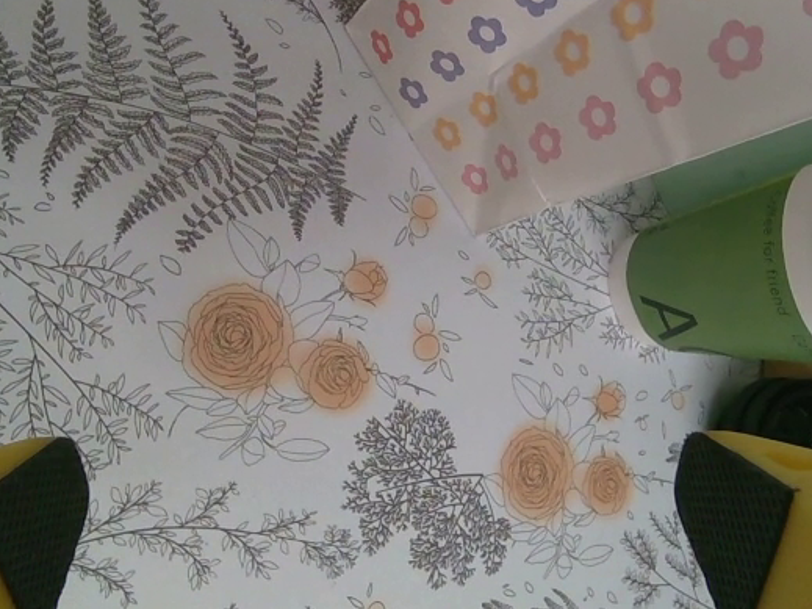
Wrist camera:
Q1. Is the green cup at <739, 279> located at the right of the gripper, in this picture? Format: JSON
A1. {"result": true}

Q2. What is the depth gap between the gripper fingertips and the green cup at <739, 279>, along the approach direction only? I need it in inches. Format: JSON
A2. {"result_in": 5.5}

